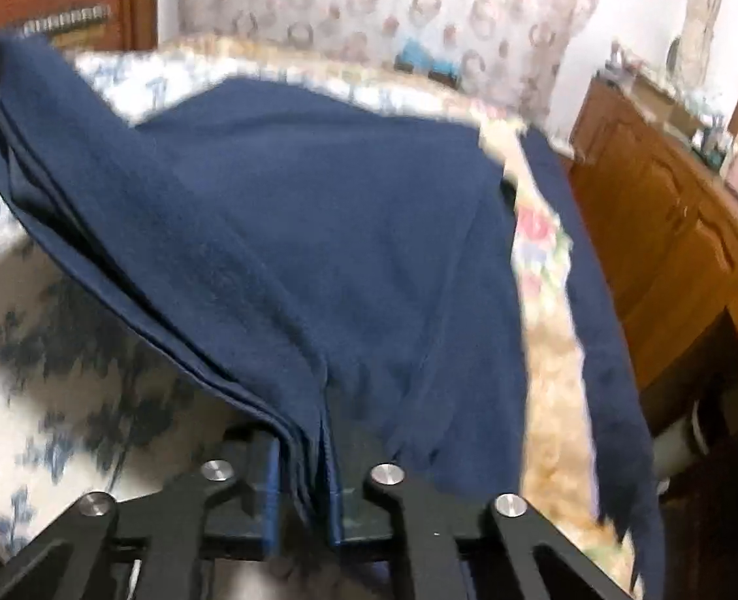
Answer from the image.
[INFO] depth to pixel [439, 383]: 16 centimetres
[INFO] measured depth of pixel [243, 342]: 11 centimetres
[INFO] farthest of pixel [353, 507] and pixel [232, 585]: pixel [232, 585]
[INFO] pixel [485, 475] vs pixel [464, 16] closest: pixel [485, 475]
